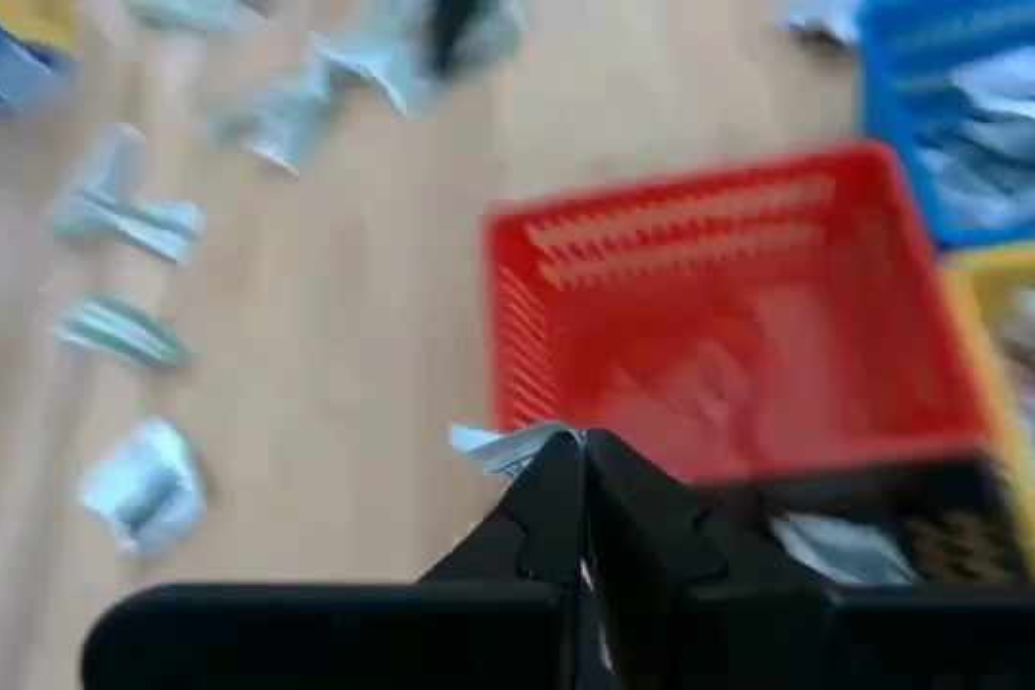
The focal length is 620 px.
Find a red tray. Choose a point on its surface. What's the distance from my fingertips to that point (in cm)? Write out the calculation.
Where the fingertips would meet: pixel (576, 455), depth ~ 10.9 cm
Red tray: pixel (725, 326), depth ~ 26.7 cm
Forward = object depth - fingertip depth = 26.7 - 10.9 = 15.8 cm
Right of the fingertips ~ 8.0 cm
Down from the fingertips ~ -2.8 cm
Distance = sqrt(forward**2 + right**2 + down**2) = sqrt(15.8**2 + 8.0**2 + (-2.8)**2) = 17.9 cm
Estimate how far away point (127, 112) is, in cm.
40.4
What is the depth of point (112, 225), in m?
0.36
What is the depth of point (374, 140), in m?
0.35
